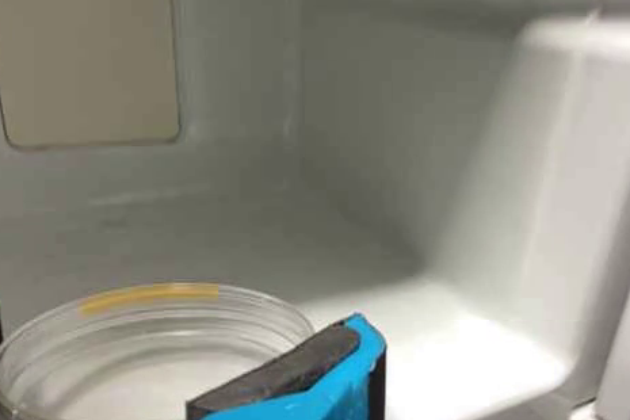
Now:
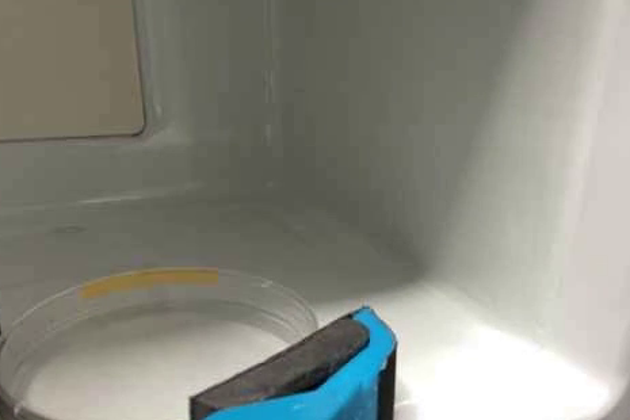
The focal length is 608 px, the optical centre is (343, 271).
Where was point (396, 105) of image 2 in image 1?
[401, 126]
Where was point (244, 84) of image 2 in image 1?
[266, 95]
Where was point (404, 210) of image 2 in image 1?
[405, 214]
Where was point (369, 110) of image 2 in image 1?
[377, 127]
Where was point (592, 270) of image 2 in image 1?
[553, 273]
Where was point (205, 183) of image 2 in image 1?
[228, 181]
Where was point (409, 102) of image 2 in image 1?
[413, 125]
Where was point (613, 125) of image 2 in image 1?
[570, 165]
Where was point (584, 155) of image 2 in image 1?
[549, 185]
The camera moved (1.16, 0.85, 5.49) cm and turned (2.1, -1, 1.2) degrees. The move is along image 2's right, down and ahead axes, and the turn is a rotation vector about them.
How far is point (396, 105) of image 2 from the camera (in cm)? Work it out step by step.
In image 1: (401, 126)
Lens distortion: small
Corrected for the turn = (401, 126) rotated by (-2.1, 1, -1.2) degrees = (408, 148)
Shift in y = 148 - 105 = 43 px
Pixels from centre = 148 - 271 = -123 px
Depth = (focal length * move down - pixels from centre * move ahead) / shift = (608 * 0.85 - (-123) * 5.49) / 43 = (516.8 - (-675.27)) / 43 = 1192.07 / 43 = 27.7 cm
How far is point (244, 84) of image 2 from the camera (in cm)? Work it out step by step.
In image 1: (266, 95)
Lens distortion: small
Corrected for the turn = (266, 95) rotated by (-2.1, 1, -1.2) degrees = (274, 121)
Shift in y = 121 - 84 = 37 px
Pixels from centre = 121 - 271 = -150 px
Depth = (focal length * move down - pixels from centre * move ahead) / shift = (608 * 0.85 - (-150) * 5.49) / 37 = (516.8 - (-823.5)) / 37 = 1340.3 / 37 = 36.2 cm
